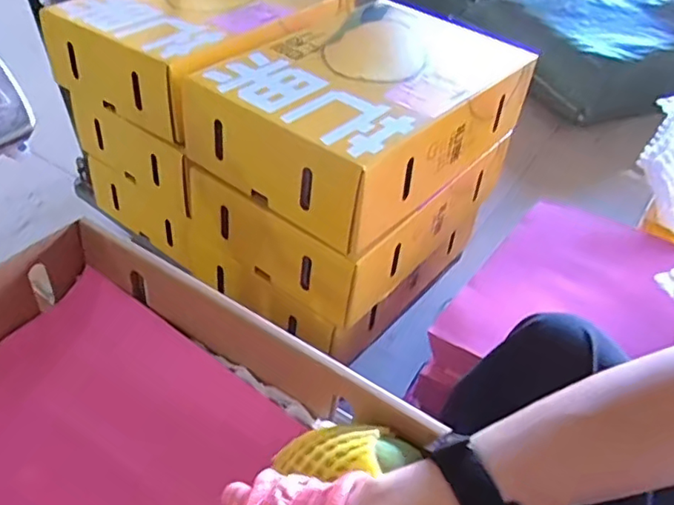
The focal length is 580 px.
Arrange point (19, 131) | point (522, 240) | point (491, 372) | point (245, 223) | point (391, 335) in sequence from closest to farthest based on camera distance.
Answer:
point (19, 131), point (491, 372), point (245, 223), point (522, 240), point (391, 335)

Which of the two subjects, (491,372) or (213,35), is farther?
(213,35)

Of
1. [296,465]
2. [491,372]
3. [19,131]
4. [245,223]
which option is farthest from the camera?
[245,223]

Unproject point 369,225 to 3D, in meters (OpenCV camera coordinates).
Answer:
(0.035, -0.030, 0.644)

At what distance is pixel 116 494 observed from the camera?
1.494 ft

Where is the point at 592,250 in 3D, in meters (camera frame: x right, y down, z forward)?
(0.366, -0.003, 0.863)

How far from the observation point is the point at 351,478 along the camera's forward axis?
34.0 centimetres

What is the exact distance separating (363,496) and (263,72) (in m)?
0.547

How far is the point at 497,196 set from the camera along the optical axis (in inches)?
45.44

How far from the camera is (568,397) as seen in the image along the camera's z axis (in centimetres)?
33.1

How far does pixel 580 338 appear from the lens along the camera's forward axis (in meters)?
0.571

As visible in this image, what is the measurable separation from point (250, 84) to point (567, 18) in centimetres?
135.4

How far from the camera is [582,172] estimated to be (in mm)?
1795

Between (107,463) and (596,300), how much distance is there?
0.646 meters

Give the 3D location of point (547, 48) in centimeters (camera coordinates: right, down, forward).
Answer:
(58.6, -57.1, 165.4)

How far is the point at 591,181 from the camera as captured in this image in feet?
5.974

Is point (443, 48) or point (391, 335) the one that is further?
point (391, 335)

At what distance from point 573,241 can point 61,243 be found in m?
0.689

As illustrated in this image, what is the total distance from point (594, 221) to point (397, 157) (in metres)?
0.433

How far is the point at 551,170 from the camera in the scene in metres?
1.782

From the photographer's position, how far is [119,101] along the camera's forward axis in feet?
2.702

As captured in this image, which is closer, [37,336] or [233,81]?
[37,336]

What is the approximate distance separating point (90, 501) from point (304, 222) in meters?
0.362
